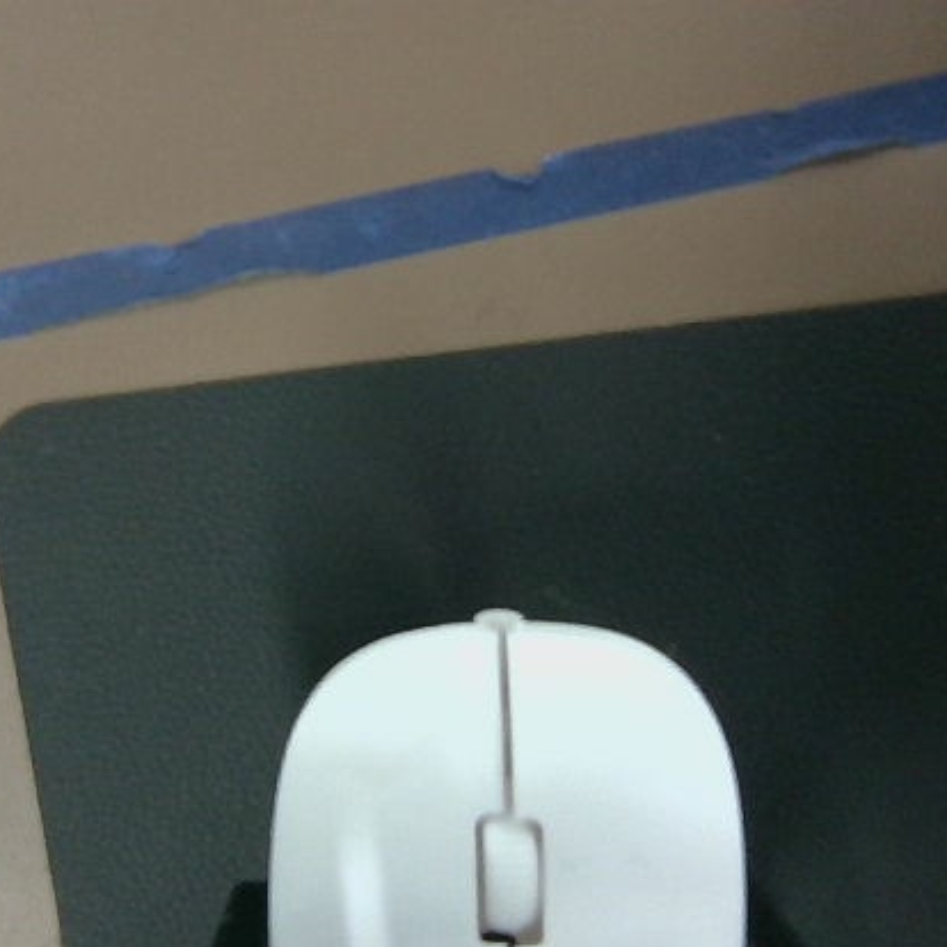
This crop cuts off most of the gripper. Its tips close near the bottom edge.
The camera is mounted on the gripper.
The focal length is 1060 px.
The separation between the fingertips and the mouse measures 1.6 inches.
